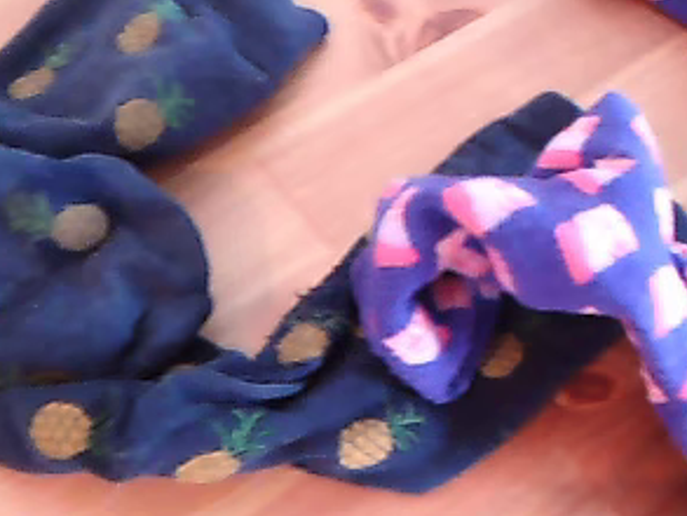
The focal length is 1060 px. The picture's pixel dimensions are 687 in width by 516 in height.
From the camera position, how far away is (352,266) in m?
0.304

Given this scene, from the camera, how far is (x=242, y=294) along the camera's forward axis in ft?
1.080

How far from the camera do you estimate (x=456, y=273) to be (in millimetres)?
277

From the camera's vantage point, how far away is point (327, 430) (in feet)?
0.919

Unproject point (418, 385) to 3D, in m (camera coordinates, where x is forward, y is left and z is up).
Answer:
(0.281, -0.020, -0.034)

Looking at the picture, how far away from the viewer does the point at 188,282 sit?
299mm

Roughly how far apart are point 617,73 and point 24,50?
19.9 cm

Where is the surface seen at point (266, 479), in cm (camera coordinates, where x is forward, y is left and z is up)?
(30.1, 2.2, -6.3)

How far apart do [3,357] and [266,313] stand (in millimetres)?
78

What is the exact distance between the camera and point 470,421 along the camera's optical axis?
30.0cm

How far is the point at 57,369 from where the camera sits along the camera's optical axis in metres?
0.281

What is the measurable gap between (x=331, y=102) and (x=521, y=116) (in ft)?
0.212

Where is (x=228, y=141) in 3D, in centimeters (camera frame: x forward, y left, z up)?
(35.6, 3.7, 3.7)

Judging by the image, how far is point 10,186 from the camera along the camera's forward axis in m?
0.279

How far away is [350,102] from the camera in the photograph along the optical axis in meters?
0.366

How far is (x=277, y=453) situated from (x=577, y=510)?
0.090m

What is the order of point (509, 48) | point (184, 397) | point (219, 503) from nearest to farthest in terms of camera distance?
point (184, 397)
point (219, 503)
point (509, 48)

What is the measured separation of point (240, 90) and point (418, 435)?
0.125m

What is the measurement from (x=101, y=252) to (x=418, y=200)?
9.1 centimetres

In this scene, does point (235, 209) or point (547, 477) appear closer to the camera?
point (547, 477)

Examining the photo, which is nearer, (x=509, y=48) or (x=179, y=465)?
(x=179, y=465)

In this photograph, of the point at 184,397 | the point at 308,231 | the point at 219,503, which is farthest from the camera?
the point at 308,231

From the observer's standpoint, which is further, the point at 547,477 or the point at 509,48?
the point at 509,48
